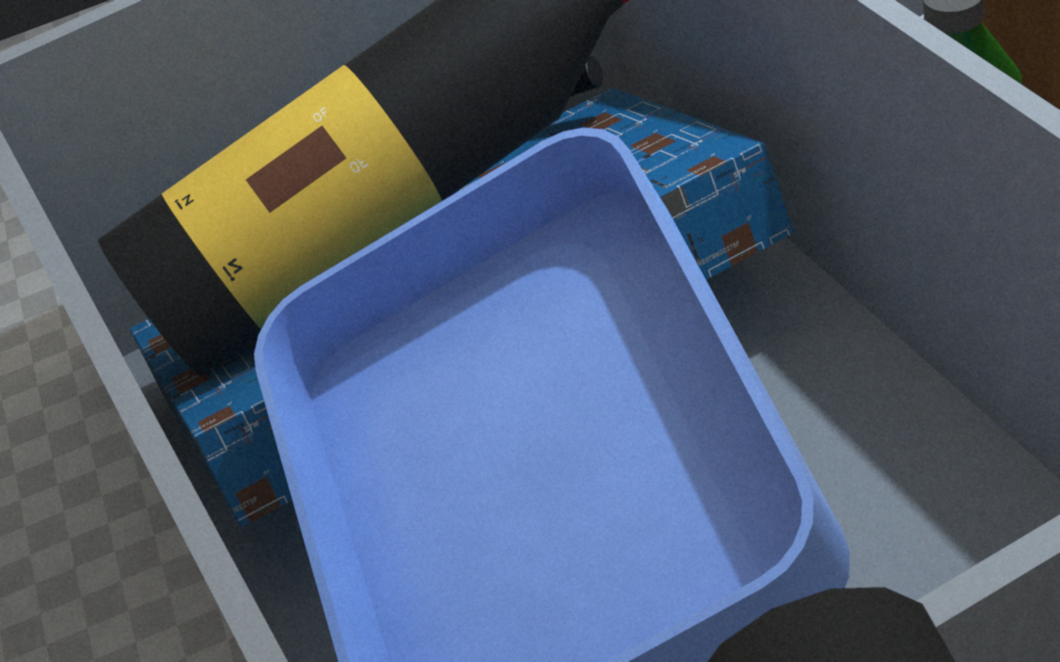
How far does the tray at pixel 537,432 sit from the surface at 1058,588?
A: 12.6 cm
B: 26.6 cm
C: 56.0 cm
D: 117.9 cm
B
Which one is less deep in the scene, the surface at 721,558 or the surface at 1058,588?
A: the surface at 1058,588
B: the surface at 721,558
A
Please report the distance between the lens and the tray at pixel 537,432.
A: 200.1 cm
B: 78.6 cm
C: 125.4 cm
B
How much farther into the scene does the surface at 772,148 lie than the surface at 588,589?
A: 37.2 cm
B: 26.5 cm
B
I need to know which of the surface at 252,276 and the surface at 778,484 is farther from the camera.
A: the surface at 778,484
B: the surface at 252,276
B
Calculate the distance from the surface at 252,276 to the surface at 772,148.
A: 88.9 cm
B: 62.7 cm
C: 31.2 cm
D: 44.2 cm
C
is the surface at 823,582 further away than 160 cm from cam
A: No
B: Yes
A
